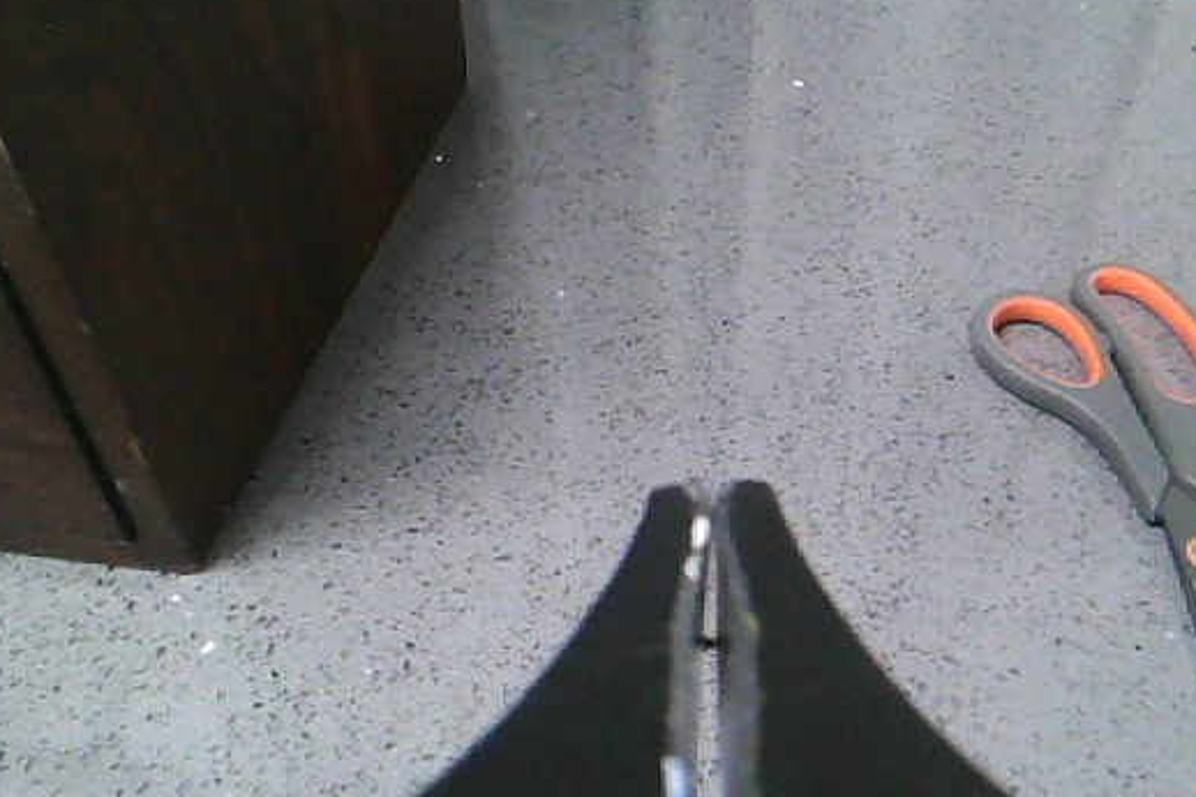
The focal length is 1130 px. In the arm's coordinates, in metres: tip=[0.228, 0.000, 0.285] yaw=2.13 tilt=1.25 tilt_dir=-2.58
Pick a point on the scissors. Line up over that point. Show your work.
Scissors: pixel (1150, 428)
Spot straight below the gripper: below the image
Offset right in the image ≈ 0.128 m
Offset up in the image ≈ 0.162 m
Image right, in the arm's axes = (cos(yaw), sin(yaw)) = (cos(2.13), sin(2.13)) = (-0.531, 0.848)
Image up, in the arm's axes = (-sin(yaw), cos(yaw)) = (-0.848, -0.531)
Move = offset right × image right + offset up × image up = 0.128 × (-0.531, 0.848) + 0.162 × (-0.848, -0.531) = (-0.205, 0.023) m
Target = tip + move = (0.228, 0.000) + (-0.205, 0.023) = (0.023, 0.023) m
Distance to move = √((-0.205)² + 0.023²) = 0.206 m
Lined up before moving (within 0.02 m)? 0.206 ≥ 0.02, so no
